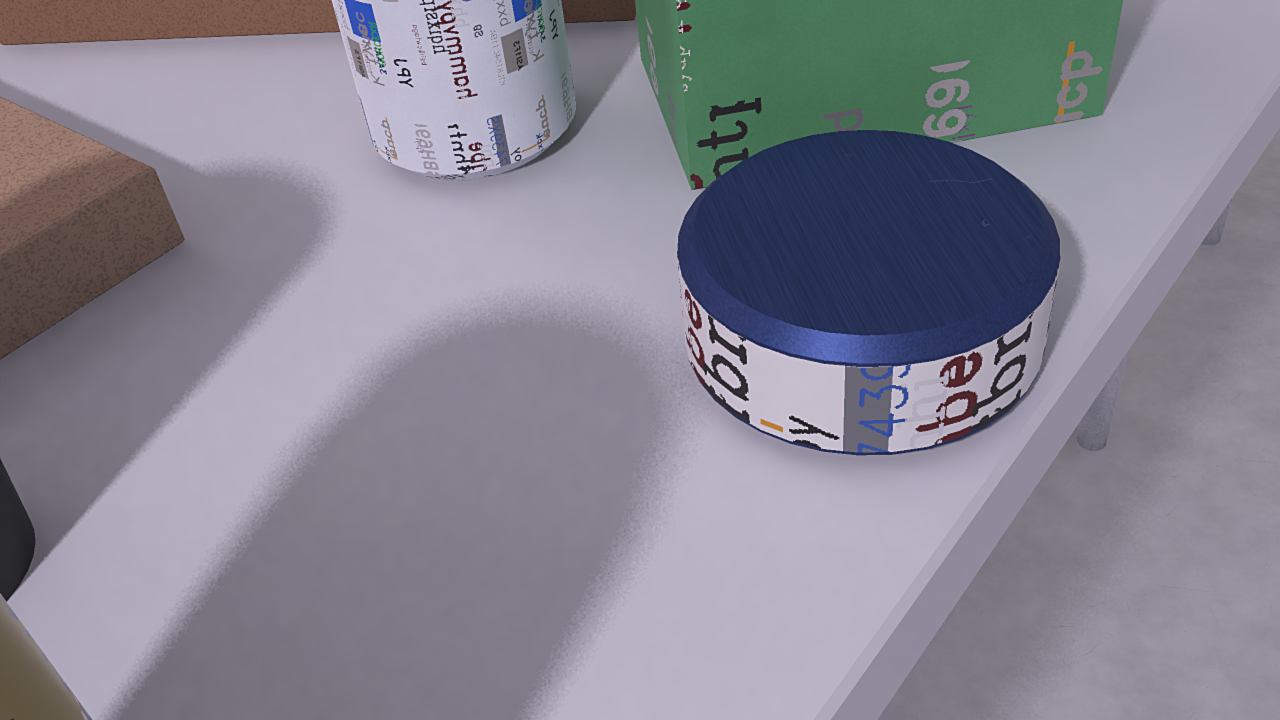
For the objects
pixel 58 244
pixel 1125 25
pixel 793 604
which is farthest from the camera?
pixel 1125 25

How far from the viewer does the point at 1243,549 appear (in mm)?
1102

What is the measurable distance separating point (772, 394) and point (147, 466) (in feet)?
0.485

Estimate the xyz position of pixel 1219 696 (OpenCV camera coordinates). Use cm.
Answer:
(47.5, 27.6, 99.8)

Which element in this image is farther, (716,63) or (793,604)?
(716,63)

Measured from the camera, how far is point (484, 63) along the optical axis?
1.100ft

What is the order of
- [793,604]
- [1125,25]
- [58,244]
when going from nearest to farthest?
[793,604] < [58,244] < [1125,25]

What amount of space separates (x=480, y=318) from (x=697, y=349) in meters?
0.067

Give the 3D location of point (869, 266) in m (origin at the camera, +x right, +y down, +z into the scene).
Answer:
(0.049, -0.020, 0.261)

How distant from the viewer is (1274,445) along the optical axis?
3.901 feet

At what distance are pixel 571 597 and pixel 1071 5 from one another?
0.213 meters

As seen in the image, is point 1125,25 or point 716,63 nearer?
point 716,63

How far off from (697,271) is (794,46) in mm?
90

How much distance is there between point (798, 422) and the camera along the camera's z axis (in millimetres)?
262

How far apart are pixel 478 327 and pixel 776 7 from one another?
0.113 meters

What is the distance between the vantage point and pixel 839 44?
0.327 metres

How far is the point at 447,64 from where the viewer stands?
0.333 metres

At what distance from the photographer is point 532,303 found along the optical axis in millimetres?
319

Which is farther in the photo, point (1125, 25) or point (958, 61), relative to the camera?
point (1125, 25)

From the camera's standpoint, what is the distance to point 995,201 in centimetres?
27.4

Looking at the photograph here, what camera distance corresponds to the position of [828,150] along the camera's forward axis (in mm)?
296

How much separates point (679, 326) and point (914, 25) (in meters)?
0.106

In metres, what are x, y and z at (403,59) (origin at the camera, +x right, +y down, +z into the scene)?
(-0.065, -0.082, 0.333)
